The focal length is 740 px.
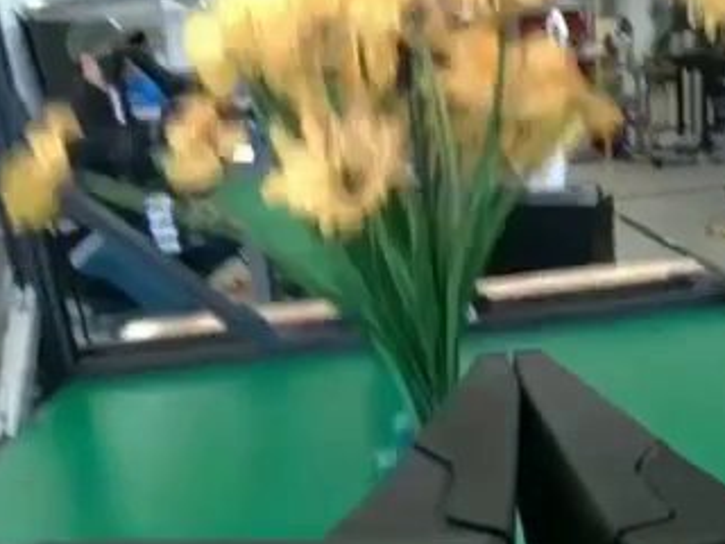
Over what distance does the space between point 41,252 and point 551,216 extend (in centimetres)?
218.7

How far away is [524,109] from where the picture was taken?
23.7cm

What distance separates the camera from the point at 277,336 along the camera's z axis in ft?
2.64

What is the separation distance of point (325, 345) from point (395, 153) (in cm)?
59.4

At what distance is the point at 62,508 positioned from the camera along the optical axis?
0.56 m

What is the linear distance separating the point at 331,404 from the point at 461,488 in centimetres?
61.2

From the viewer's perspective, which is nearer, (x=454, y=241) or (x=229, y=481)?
(x=454, y=241)

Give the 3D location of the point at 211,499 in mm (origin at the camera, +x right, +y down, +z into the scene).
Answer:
(-108, 165, 543)

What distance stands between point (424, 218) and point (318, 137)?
0.05 m

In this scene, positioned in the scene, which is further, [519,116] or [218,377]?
[218,377]

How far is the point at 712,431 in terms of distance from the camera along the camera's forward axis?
1.744 feet

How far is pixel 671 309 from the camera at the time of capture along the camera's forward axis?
78.0cm

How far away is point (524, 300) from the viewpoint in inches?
32.93

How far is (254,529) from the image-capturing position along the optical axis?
500 mm

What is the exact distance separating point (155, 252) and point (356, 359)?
243mm

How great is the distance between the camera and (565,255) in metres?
2.74

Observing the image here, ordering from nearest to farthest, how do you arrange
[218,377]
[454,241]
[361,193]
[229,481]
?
[361,193]
[454,241]
[229,481]
[218,377]

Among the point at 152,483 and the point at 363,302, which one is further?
the point at 152,483

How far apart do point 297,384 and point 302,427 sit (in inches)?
3.54

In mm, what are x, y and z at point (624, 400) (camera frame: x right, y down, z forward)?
(220, 107, 599)

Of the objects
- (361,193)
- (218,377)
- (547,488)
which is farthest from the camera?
(218,377)

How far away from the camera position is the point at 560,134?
24.7 centimetres

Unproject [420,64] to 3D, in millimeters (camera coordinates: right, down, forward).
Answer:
(17, -61, 215)
